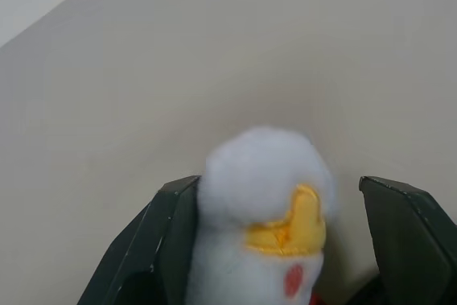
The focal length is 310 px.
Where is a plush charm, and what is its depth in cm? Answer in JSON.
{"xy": [267, 197], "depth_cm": 8.2}
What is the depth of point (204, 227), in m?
0.085
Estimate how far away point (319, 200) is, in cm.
8.7
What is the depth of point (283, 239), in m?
0.082
